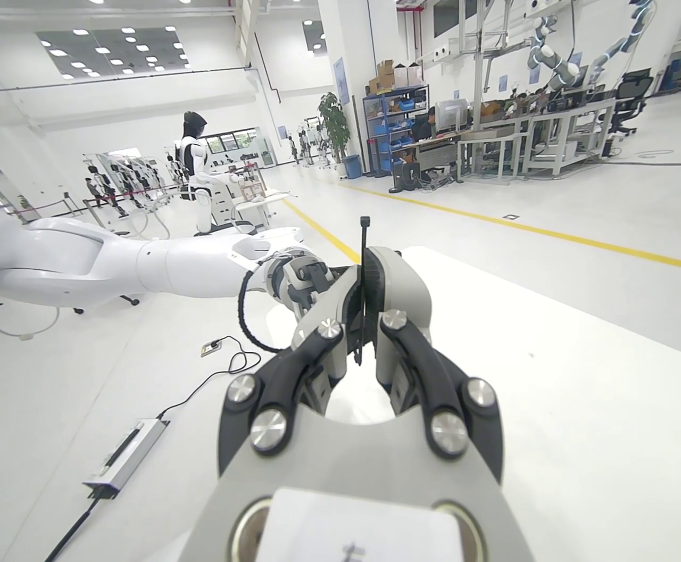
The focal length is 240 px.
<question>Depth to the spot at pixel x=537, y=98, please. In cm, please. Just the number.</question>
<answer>322.3</answer>
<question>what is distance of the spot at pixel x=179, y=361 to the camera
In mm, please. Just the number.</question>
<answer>1531</answer>
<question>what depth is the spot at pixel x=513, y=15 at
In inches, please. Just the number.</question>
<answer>149.6</answer>
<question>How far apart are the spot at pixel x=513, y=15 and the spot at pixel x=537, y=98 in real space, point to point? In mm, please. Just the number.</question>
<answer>1832</answer>
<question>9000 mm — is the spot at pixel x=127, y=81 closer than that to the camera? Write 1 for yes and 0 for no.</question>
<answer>1</answer>
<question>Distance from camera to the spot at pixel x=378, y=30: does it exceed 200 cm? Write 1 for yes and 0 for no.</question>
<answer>1</answer>
